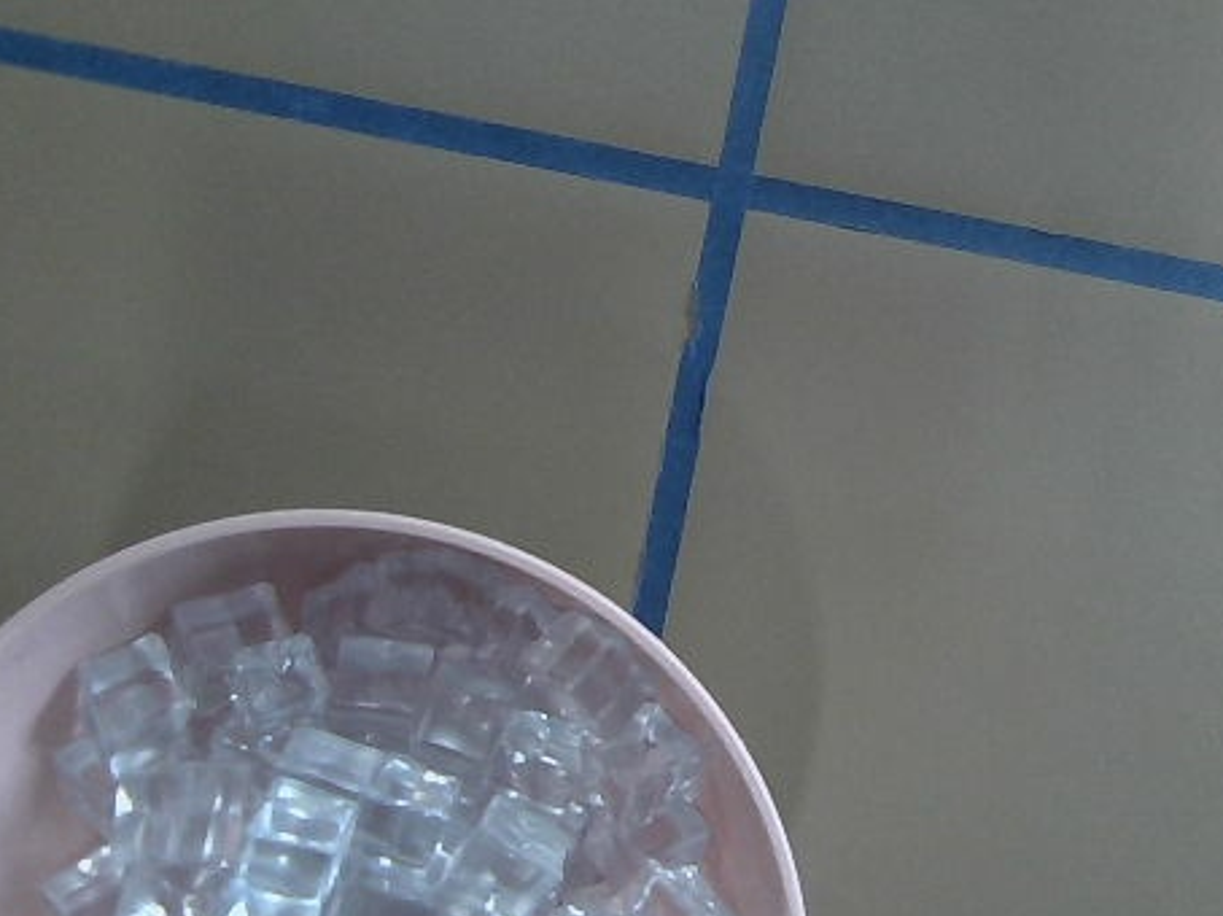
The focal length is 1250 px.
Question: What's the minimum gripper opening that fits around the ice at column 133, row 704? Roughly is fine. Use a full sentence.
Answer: The true width of the ice at column 133, row 704 is 2cm.

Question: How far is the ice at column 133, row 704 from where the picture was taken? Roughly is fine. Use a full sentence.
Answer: In camera coordinates, the ice at column 133, row 704 has a depth of 30cm.

